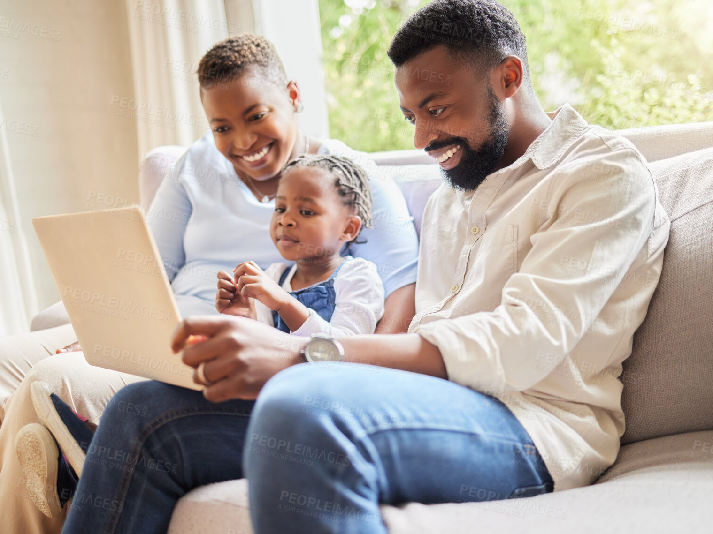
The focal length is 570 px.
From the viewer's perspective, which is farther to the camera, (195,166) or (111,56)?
(111,56)

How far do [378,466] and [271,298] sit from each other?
0.55 m

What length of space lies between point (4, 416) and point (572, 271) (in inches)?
48.2

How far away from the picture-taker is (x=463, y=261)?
1.08 meters

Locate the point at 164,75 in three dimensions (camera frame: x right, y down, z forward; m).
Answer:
(-0.86, -0.85, 2.54)

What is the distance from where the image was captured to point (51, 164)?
2854 millimetres

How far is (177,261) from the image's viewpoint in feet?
5.63

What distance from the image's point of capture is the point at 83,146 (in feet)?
9.43

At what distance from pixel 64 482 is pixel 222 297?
1.51 ft

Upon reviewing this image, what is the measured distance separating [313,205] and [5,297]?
2033 mm

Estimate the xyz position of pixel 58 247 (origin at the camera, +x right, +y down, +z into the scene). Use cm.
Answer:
(-51, -3, 97)

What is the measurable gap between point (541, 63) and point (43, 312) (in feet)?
7.32

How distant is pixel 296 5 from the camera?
95.2 inches

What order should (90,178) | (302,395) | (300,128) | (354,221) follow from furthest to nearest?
(90,178)
(300,128)
(354,221)
(302,395)

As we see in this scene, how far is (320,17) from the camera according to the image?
2990 millimetres

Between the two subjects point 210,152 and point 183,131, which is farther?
point 183,131

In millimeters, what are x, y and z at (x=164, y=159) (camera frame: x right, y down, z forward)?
(-633, -355, 1879)

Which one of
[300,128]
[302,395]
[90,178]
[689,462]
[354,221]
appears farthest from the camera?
[90,178]

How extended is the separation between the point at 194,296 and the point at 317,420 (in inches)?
38.7

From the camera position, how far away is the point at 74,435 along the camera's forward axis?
105cm

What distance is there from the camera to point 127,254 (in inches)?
33.0

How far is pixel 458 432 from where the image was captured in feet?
2.43

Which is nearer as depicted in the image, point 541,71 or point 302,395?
point 302,395
